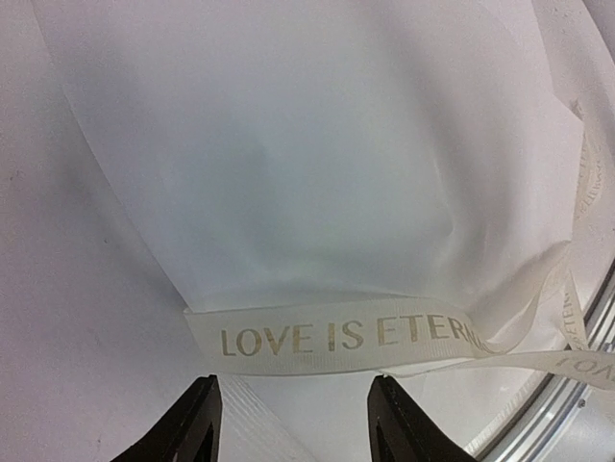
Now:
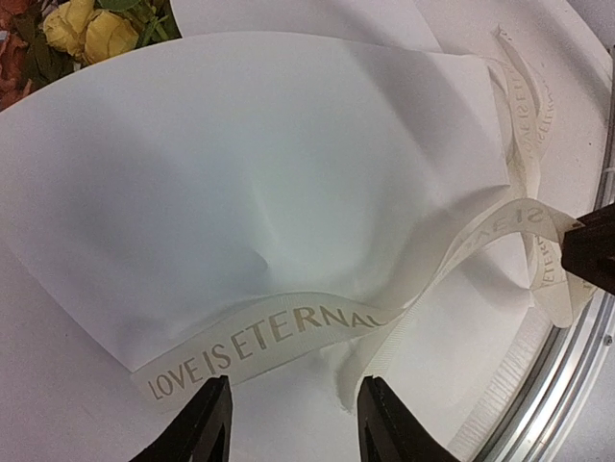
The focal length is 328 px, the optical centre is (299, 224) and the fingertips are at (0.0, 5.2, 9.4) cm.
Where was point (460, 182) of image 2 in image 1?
[551, 228]
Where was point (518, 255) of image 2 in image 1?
[555, 311]
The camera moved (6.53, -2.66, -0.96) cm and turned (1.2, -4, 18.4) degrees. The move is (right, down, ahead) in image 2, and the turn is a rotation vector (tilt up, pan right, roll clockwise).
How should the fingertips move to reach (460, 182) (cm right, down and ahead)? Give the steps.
Match in image 1: (551, 228)
Lens distortion: too large to triangulate
Estimated depth ≈ 15.3 cm
Right of the camera ≈ 8.3 cm
Down from the camera ≈ -2.2 cm
From the fingertips = (right, down, depth) − fingertips = (8.3, -2.2, 15.3) − (0.0, 5.2, 9.4) = (8.3, -7.4, 5.9) cm
Between the fingers? no
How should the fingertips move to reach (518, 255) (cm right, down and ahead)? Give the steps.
Match in image 1: (555, 311)
Lens distortion: too large to triangulate
Estimated depth ≈ 16.3 cm
Right of the camera ≈ 12.9 cm
Down from the camera ≈ 1.8 cm
From the fingertips = (right, down, depth) − fingertips = (12.9, 1.8, 16.3) − (0.0, 5.2, 9.4) = (12.9, -3.4, 6.9) cm
Between the fingers? no
